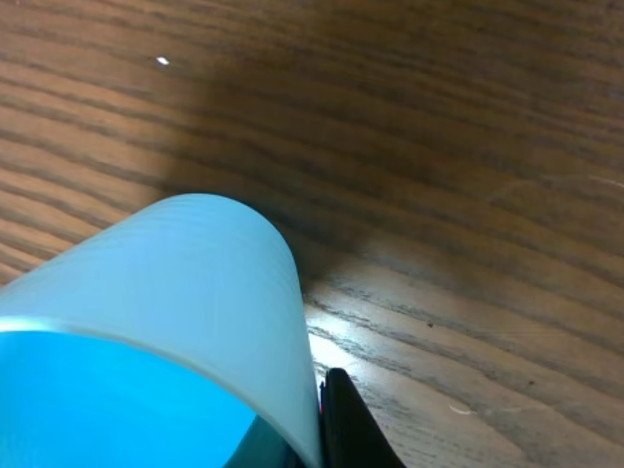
The light blue cup seen at column 166, row 302 lies at roughly 7.3cm from the camera.
The point at column 586, row 29 lies at roughly 12.2cm from the camera.
The depth at the point at column 159, row 438 is 12.2cm.
From the viewpoint of this photo, the point at column 593, row 372 is 14.0cm away.
From the light blue cup seen at column 166, row 302 to the point at column 597, row 415 it is 14.2cm.
